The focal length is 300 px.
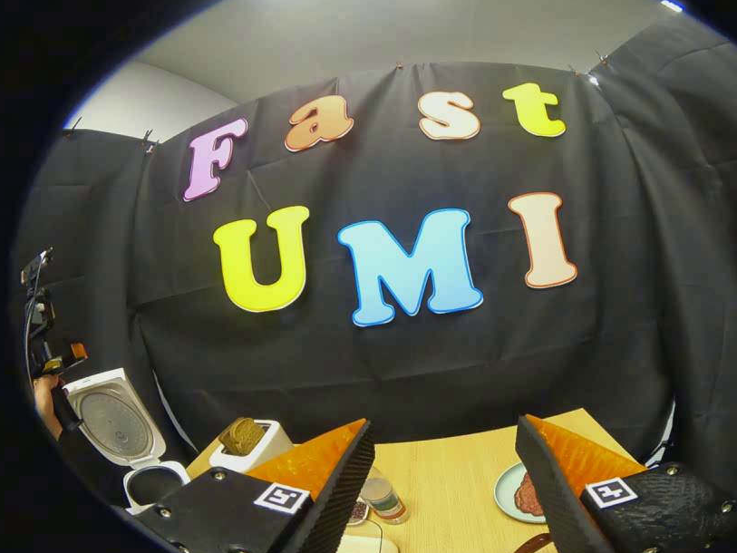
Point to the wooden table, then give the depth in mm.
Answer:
(449, 503), 368 mm

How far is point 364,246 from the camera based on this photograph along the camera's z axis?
780 millimetres

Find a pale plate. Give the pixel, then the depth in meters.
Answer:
(505,499), 0.321 meters

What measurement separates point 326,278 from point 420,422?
1.723 ft

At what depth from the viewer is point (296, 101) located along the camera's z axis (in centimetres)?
89.5

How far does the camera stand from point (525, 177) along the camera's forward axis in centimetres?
70.4

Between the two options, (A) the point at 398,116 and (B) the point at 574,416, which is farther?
(A) the point at 398,116

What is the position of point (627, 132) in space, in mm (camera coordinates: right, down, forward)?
(816, -611, 574)

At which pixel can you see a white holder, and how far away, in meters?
[266,445], 0.491 meters

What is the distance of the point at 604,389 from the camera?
57.3 cm

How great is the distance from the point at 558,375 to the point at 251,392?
949mm

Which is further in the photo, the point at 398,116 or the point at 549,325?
the point at 398,116

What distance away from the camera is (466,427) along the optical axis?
2.250ft

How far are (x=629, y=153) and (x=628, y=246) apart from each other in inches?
15.33

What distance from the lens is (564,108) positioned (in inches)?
26.88

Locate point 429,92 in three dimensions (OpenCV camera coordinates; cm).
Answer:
(15.2, -71.8, 79.6)

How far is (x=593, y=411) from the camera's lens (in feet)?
1.877

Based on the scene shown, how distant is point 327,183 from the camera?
82.3cm

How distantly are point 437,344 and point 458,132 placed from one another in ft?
2.344

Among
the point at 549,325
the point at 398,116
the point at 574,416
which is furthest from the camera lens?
the point at 398,116
